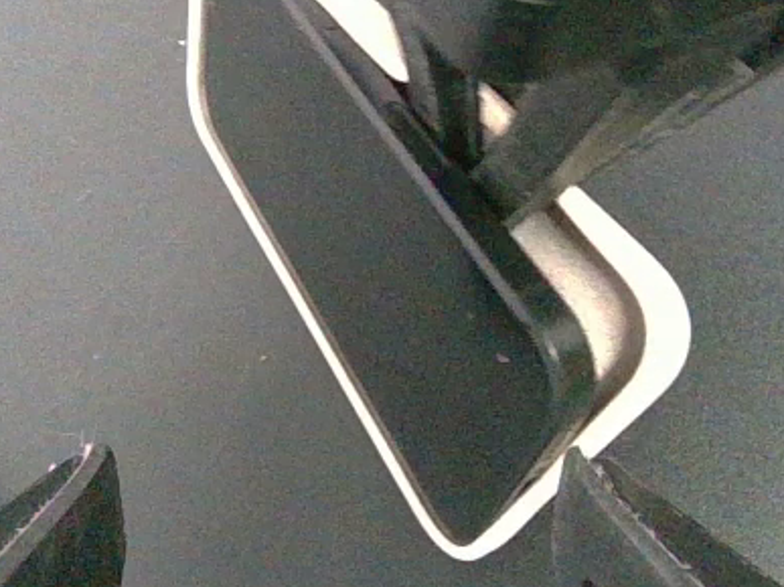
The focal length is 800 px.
### Going sideways, which direction moves the gripper away from the white-rimmed case at pixel <633, 322>: right or left?
A. right
B. left
B. left

### Select right or left: which side of the white-rimmed case at pixel <633, 322> is the all-black phone at pixel <371, 243> on in the image?
A. right
B. left
B. left

### If the gripper moves 30 mm straight forward, do its fingertips undershoot the position level with the all-black phone at pixel <371, 243>?
A. No
B. Yes
B. Yes

